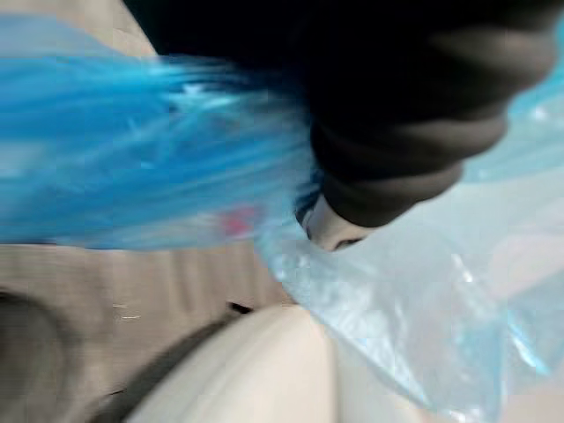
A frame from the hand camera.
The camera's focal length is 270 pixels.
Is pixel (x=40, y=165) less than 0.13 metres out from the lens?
Yes.

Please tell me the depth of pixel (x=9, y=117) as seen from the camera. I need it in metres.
Maybe 0.064 metres.

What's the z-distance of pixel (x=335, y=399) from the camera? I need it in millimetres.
It's roughly 824 millimetres from the lens.

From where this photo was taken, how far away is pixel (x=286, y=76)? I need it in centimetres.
That's 6.6 centimetres.

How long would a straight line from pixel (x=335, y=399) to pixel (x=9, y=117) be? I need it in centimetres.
My estimate is 97.8 centimetres.

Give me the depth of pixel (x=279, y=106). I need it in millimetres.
It's about 71 millimetres away.

